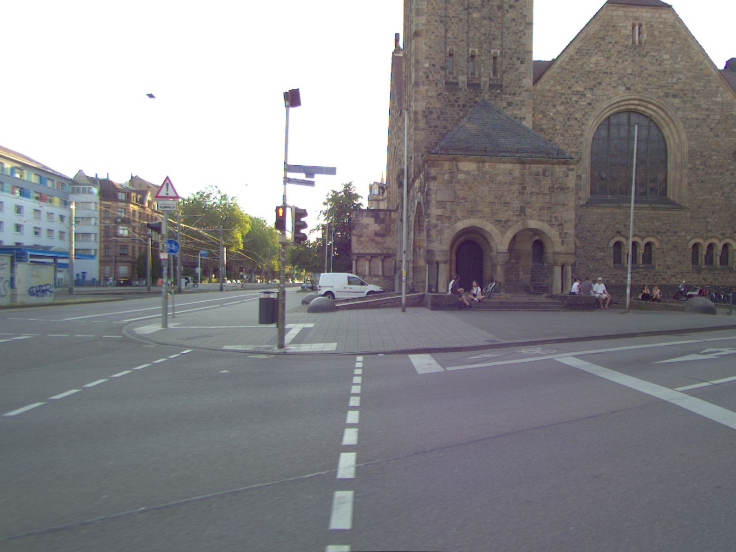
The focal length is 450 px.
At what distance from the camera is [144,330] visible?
508 inches

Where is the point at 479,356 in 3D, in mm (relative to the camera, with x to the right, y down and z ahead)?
(2213, 1532, 8830)

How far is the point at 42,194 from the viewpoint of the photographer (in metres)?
80.6

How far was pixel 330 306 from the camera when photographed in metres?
19.3

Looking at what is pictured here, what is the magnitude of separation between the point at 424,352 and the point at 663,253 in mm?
26055

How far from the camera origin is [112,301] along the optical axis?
940 inches

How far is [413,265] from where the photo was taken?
26.0 meters

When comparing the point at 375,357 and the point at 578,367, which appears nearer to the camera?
the point at 578,367

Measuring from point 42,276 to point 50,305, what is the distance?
2725 mm

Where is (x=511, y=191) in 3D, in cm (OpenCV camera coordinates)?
(666, -377, 2067)

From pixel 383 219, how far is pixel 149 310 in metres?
20.5

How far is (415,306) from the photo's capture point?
19084mm

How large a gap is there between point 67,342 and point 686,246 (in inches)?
1289

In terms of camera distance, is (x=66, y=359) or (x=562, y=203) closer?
(x=66, y=359)

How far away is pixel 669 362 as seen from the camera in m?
7.84

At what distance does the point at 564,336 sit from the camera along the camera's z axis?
1166 centimetres

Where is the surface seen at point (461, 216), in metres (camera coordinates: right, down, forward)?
(4.28, -2.63, 20.57)

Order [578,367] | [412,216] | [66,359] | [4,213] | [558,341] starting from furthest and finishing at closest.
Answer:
[4,213] > [412,216] > [558,341] > [66,359] > [578,367]

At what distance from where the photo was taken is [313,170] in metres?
10.9

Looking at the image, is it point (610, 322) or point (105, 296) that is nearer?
point (610, 322)

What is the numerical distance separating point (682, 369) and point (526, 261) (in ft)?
64.1

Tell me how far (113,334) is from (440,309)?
35.9 ft

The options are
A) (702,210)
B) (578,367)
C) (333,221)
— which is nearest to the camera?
(578,367)
